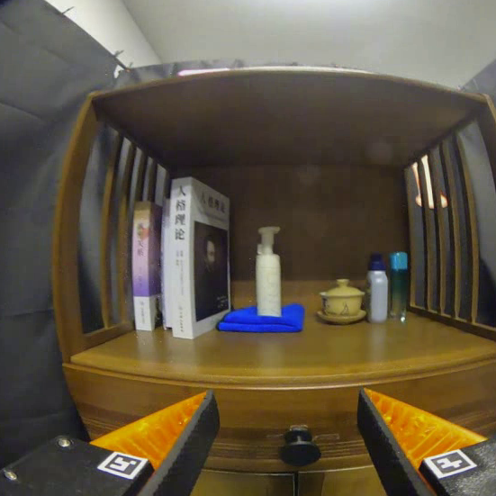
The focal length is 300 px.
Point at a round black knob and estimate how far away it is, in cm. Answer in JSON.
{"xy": [300, 453], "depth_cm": 21.8}
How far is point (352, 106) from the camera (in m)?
0.37
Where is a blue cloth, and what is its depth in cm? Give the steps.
Position in the image: (244, 320)
Edges: (220, 321), (303, 317)
Apparent size = sqrt((303 - 220)^2 + (321 - 317)^2) = 83 px
Real size: about 14.9 cm
Distance = focal length * real size / apparent size = 300 * 14.9 / 83 = 53.9 cm
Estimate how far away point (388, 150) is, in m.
0.54
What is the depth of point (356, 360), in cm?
32.3
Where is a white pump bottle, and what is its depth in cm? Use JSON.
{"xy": [267, 270], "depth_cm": 59.2}
